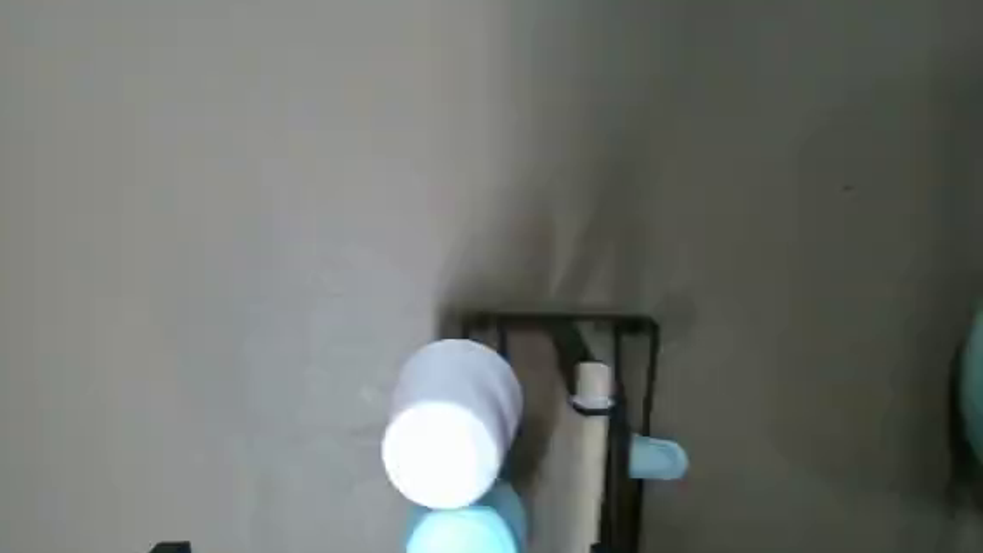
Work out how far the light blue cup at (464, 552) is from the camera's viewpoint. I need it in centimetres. 33.2 cm
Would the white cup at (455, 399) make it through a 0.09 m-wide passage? Yes
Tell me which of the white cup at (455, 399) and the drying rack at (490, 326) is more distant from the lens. The drying rack
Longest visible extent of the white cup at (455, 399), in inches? 3.7 in
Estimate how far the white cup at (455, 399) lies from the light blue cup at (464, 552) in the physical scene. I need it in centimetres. 7.6 cm
